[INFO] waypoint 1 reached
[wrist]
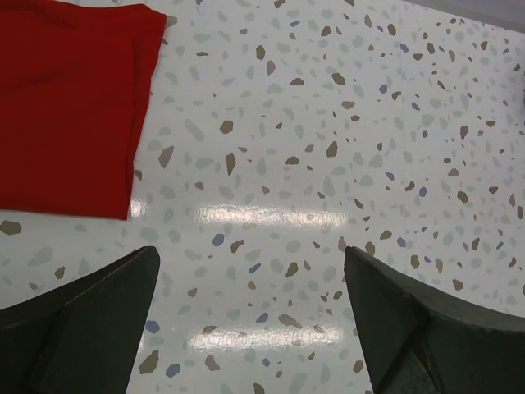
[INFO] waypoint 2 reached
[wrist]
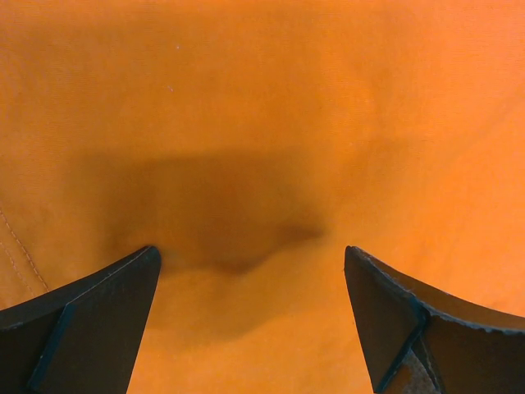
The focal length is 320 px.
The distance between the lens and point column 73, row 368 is 8.2 cm.
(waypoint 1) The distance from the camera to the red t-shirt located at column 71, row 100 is 31.8 cm.
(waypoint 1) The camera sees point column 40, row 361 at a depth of 7.0 cm.
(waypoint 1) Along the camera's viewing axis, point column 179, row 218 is 35.8 cm out.
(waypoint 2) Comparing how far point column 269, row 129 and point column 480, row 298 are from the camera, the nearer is point column 269, row 129.
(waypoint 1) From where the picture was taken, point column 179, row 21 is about 38.8 cm away.
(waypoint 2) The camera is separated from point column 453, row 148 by 16.7 cm.
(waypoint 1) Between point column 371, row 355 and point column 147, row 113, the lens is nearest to point column 371, row 355.
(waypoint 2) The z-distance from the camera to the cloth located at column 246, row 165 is 14.2 cm.
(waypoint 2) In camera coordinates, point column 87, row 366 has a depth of 8.8 cm.
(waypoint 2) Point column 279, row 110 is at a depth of 13.7 cm.
